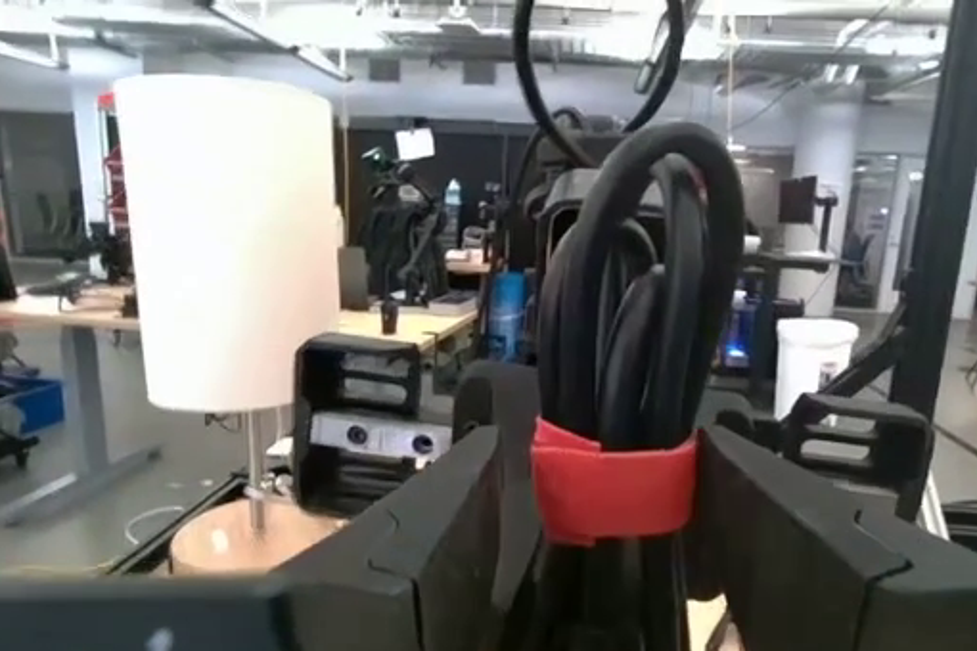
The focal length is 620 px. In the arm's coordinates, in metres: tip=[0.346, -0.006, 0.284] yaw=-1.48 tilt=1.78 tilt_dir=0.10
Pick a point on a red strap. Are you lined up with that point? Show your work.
Red strap: pixel (613, 485)
Where the gripper would land if it went straight down: (590, 615)
Error right in the image ≈ 0.000 m
Error up in the image ≈ -0.014 m (measured parallel to the ground, though from here the point appears above the landing spot)
Image right, in the arm's axes = (cos(yaw), sin(yaw)) = (cos(-1.48), sin(-1.48)) = (0.091, -0.996)
Image up, in the arm's axes = (-sin(yaw), cos(yaw)) = (0.996, 0.091)
Move = error right · image right + error up · image up = 0.000 · (0.091, -0.996) + (-0.014) · (0.996, 0.091) = (-0.014, -0.001) m
Target = tip + move = (0.346, -0.006) + (-0.014, -0.001) = (0.332, -0.007) m
Distance to move = √((-0.014)² + (-0.001)²) = 0.014 m
Lined up (within 0.02 m)? 0.014 < 0.02, so yes
